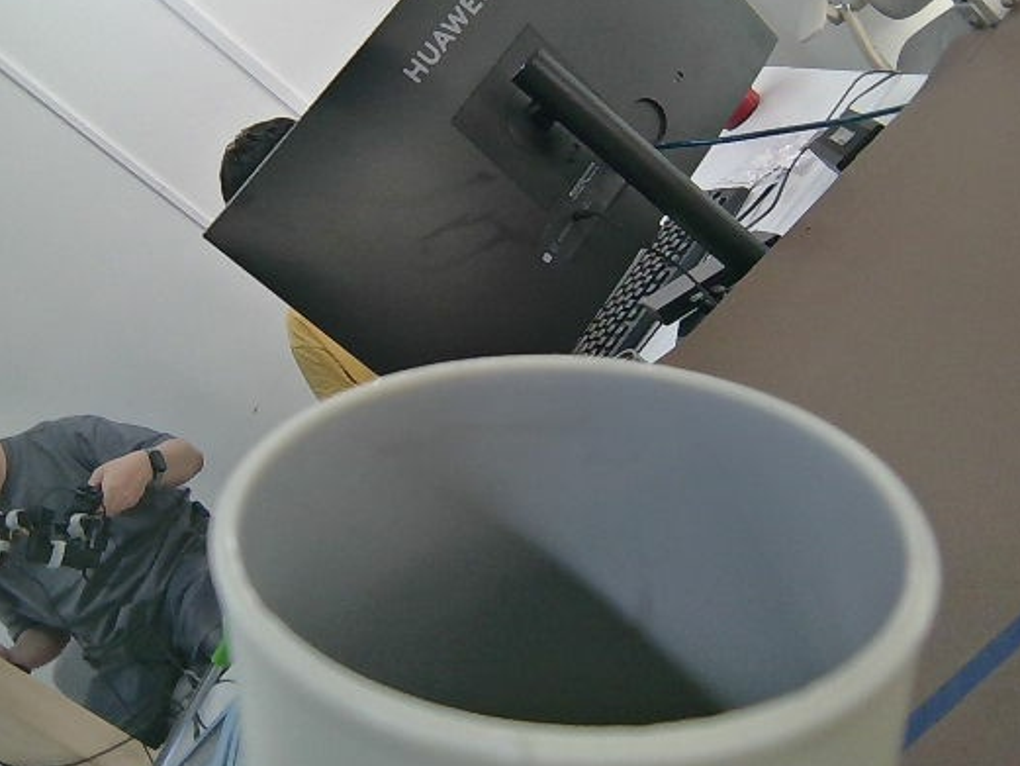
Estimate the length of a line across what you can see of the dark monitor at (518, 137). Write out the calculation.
Actual size ≈ 31.4 cm
Endpoints: (381, 22), (643, 243)
Size in pixels = sqrt((643 - 381)^2 + (243 - 22)^2) = 343 px
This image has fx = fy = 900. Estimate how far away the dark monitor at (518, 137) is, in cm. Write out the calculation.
Depth = focal length * actual size / size in pixels = 900 * 31.4 / 343 = 82.4 cm
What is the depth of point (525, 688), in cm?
15.4
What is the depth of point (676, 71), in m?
0.885
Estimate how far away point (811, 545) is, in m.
0.126
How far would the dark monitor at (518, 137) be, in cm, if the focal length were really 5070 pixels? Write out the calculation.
Depth = focal length * actual size / size in pixels = 5070 * 31.4 / 343 = 464.1 cm
